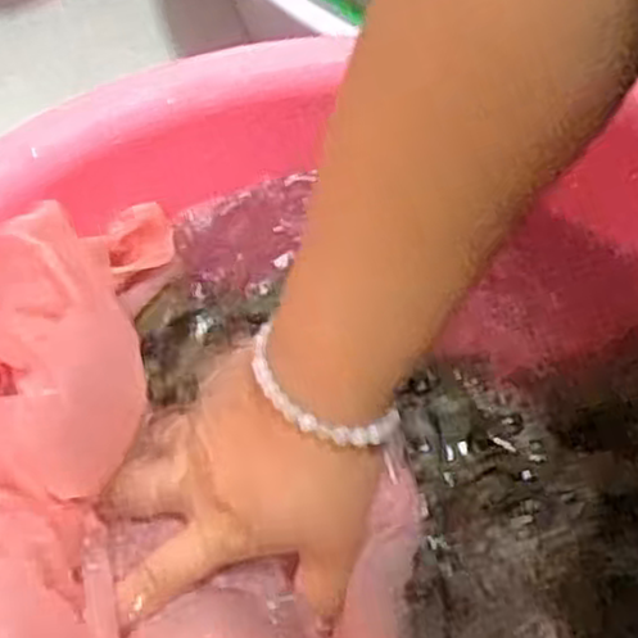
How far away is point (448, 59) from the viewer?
0.274 m

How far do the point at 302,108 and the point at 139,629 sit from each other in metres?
0.226

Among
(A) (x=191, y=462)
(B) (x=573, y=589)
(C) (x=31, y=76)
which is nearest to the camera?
(B) (x=573, y=589)

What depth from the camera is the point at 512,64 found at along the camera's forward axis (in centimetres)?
27.1

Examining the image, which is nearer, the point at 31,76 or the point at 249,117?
the point at 249,117

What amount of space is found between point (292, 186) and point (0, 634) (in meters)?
0.224

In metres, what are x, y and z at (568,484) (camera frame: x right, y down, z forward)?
(0.096, 0.062, 0.392)

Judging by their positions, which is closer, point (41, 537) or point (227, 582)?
point (41, 537)

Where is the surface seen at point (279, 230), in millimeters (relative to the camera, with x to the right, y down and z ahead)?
(-19, -42, 447)

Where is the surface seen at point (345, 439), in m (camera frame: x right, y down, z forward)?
(0.009, 0.042, 0.356)

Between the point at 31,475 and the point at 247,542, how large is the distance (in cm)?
8.8

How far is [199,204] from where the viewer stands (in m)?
0.443

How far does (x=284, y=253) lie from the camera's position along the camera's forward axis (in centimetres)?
44.1

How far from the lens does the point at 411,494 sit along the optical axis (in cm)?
38.2

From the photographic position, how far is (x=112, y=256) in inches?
16.53

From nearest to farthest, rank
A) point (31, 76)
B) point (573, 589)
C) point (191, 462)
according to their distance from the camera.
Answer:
point (573, 589) → point (191, 462) → point (31, 76)

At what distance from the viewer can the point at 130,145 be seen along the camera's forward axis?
39.7cm

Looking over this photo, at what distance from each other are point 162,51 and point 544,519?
0.429 meters

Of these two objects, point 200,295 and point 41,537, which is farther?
point 200,295

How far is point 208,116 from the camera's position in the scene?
40.6 centimetres

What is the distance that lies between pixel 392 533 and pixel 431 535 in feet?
0.050

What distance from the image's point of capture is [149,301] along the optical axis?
433 millimetres

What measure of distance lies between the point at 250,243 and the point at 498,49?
0.199 meters
